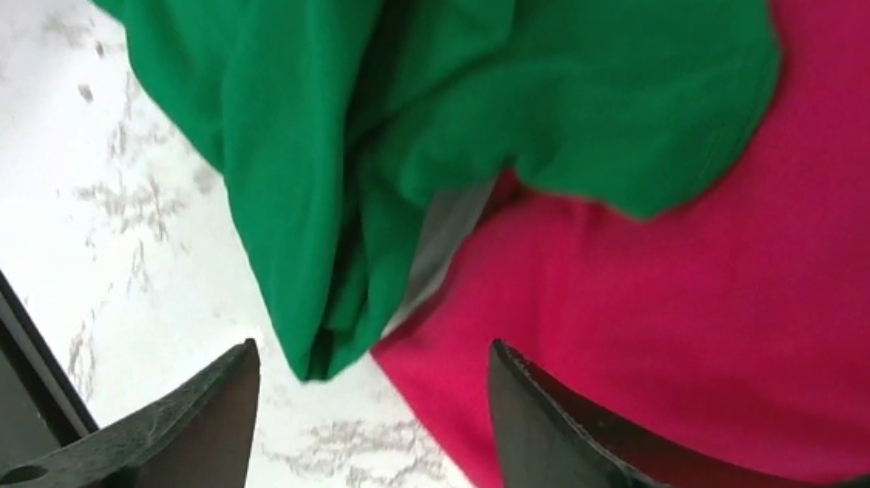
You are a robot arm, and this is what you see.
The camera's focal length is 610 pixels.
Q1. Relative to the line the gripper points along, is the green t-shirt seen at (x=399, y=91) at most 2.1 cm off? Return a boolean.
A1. False

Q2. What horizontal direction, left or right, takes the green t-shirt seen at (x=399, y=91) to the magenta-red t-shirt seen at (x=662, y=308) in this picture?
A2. Right.

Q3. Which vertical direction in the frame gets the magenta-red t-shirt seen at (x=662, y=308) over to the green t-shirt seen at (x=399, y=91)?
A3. Up.

